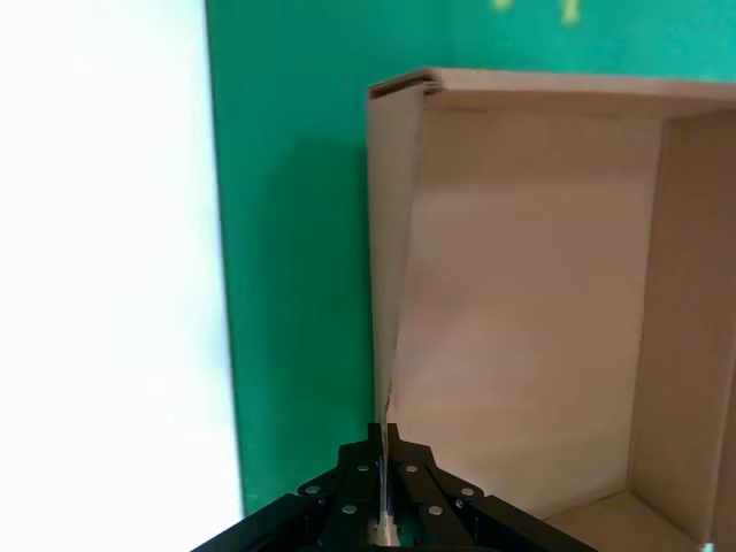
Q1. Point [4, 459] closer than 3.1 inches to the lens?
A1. No.

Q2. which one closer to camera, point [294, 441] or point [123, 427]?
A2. Point [123, 427].

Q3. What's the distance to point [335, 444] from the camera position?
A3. 8.9 inches.

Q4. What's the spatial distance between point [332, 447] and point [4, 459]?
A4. 5.2 inches.

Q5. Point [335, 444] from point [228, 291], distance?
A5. 3.7 inches.

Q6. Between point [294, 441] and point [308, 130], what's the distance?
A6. 5.8 inches.

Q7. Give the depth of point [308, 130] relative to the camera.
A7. 8.4 inches.

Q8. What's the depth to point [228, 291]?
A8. 7.8 inches.

